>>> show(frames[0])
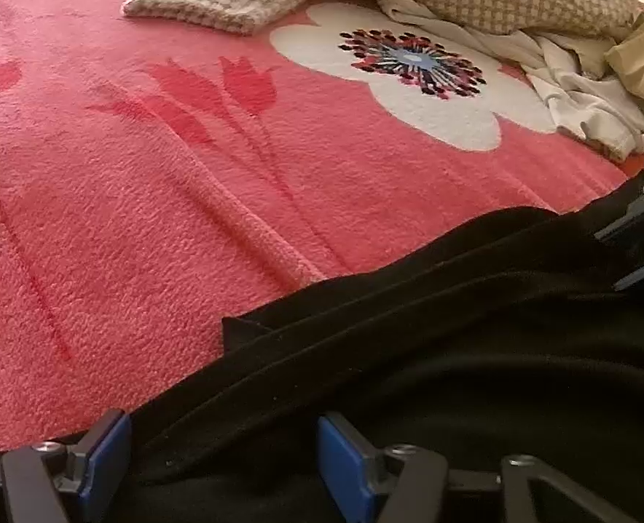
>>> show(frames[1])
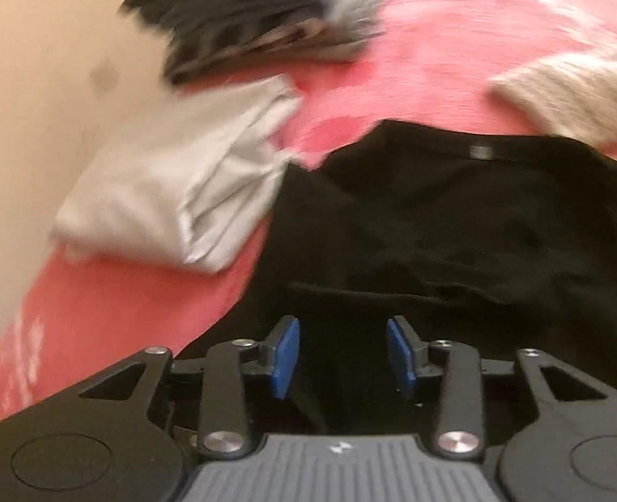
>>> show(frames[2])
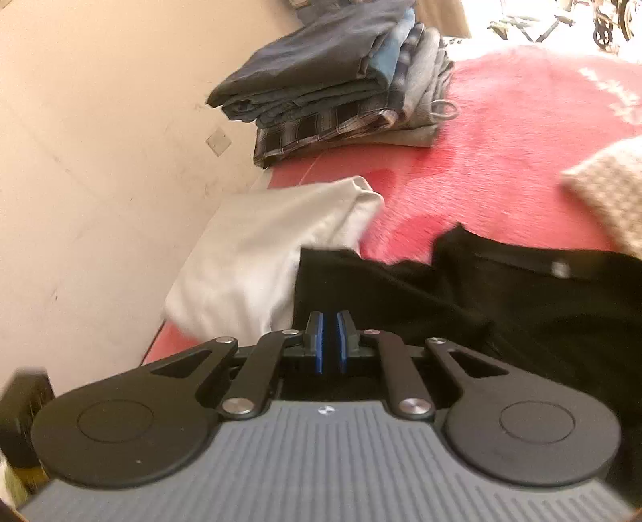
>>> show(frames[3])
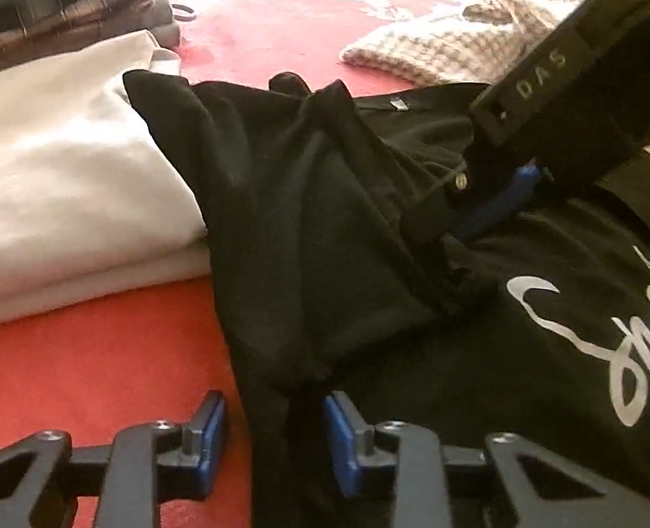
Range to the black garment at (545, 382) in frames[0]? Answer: 7.3 inches
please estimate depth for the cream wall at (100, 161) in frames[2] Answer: 26.1 inches
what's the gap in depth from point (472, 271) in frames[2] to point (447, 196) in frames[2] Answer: 2.4 inches
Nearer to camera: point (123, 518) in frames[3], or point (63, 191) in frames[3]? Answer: point (123, 518) in frames[3]
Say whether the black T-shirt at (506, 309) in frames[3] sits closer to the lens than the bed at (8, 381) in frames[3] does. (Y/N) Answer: N
